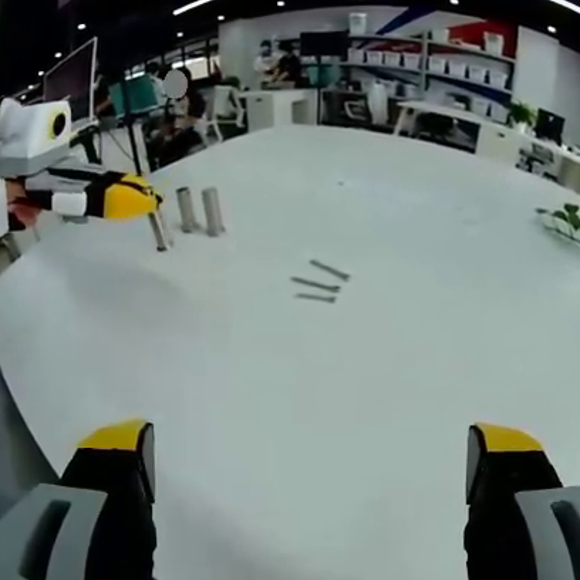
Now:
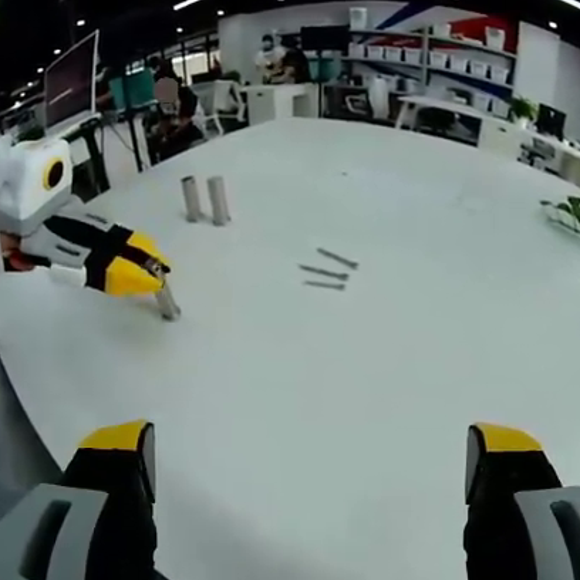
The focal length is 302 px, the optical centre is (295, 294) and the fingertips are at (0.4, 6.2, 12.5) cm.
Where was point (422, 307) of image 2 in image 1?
[416, 318]
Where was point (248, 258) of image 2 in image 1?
[242, 268]
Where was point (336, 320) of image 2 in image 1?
[331, 330]
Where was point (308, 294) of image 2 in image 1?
[303, 305]
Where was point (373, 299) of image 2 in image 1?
[368, 308]
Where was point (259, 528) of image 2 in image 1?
[253, 532]
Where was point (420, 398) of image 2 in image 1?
[413, 406]
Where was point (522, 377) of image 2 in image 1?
[516, 385]
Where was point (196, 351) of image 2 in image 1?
[192, 358]
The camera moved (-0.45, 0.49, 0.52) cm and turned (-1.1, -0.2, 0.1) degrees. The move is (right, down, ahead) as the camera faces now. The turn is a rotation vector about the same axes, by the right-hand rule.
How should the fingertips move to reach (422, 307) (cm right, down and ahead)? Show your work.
In image 1: (416, 318)
Lens distortion: small
With the camera's turn undone = (416, 318) rotated by (1.1, 0.2, -0.1) degrees = (417, 312)
Parallax in x = 417 - 422 = -5 px, too small to triangulate
Depth ≈ 26.6 cm
Right of the camera ≈ 12.0 cm
Down from the camera ≈ 1.3 cm
From the fingertips = (right, down, depth) - fingertips = (12.0, 1.3, 26.6) - (0.4, 6.2, 12.5) = (11.6, -4.9, 14.1) cm
Is that point where the fingertips would close? no
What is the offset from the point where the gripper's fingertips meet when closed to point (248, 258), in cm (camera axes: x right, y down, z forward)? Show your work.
In image 1: (242, 268)
Lens distortion: small
With the camera's turn undone = (242, 268) rotated by (1.1, 0.2, -0.1) degrees = (243, 262)
Parallax in x = 243 - 248 = -5 px, too small to triangulate
Depth ≈ 33.3 cm
Right of the camera ≈ -5.3 cm
Down from the camera ≈ -4.1 cm
From the fingertips = (right, down, depth) - fingertips = (-5.3, -4.1, 33.3) - (0.4, 6.2, 12.5) = (-5.7, -10.3, 20.8) cm
Is that point where the fingertips would close? no
